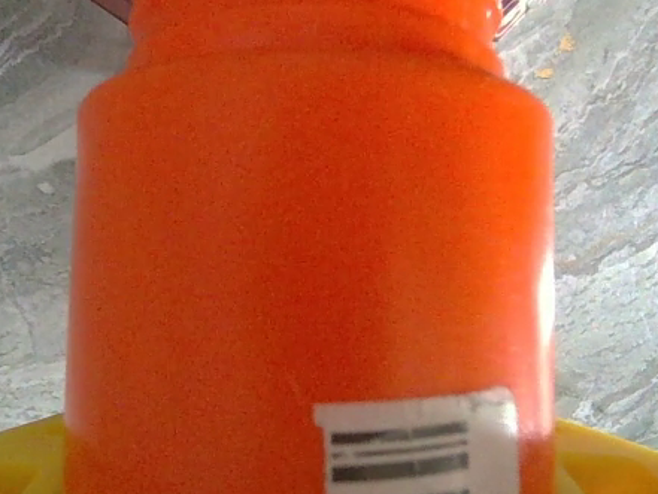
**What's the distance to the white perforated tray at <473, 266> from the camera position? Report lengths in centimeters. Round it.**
white perforated tray not visible

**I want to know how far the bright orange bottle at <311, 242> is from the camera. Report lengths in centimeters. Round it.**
6

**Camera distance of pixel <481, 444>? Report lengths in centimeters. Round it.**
6

